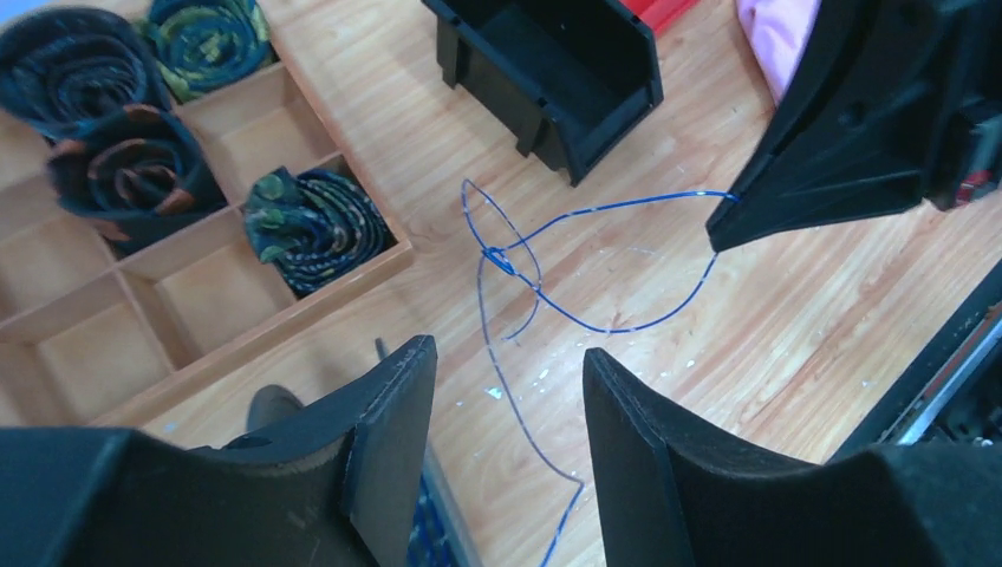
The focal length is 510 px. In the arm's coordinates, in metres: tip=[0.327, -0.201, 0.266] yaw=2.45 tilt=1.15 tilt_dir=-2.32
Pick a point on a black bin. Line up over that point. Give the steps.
Black bin: pixel (551, 59)
Going straight down, the gripper lands at: (466, 401)
Offset right in the image: about 0.063 m
Offset up in the image: about 0.310 m
Image right, in the arm's axes = (cos(yaw), sin(yaw)) = (cos(2.45), sin(2.45)) = (-0.770, 0.638)
Image up, in the arm's axes = (-sin(yaw), cos(yaw)) = (-0.638, -0.770)
Move = offset right * image right + offset up * image up = 0.063 * (-0.770, 0.638) + 0.310 * (-0.638, -0.770) = (-0.246, -0.199) m
Target = tip + move = (0.327, -0.201) + (-0.246, -0.199) = (0.081, -0.400) m
Distance to move = sqrt((-0.246)^2 + (-0.199)^2) = 0.316 m
Lined up to begin with (within 0.02 m)? 0.316 >= 0.02, so no
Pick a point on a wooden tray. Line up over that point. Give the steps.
Wooden tray: pixel (127, 330)
Going straight down, the gripper lands at: (466, 401)
Offset right in the image: about -0.248 m
Offset up in the image: about 0.040 m
Image right, in the arm's axes = (cos(yaw), sin(yaw)) = (cos(2.45), sin(2.45)) = (-0.770, 0.638)
Image up, in the arm's axes = (-sin(yaw), cos(yaw)) = (-0.638, -0.770)
Move = offset right * image right + offset up * image up = -0.248 * (-0.770, 0.638) + 0.040 * (-0.638, -0.770) = (0.165, -0.189) m
Target = tip + move = (0.327, -0.201) + (0.165, -0.189) = (0.492, -0.390) m
Distance to move = sqrt(0.165^2 + (-0.189)^2) = 0.251 m
Lined up to begin with (within 0.02 m)? 0.251 >= 0.02, so no
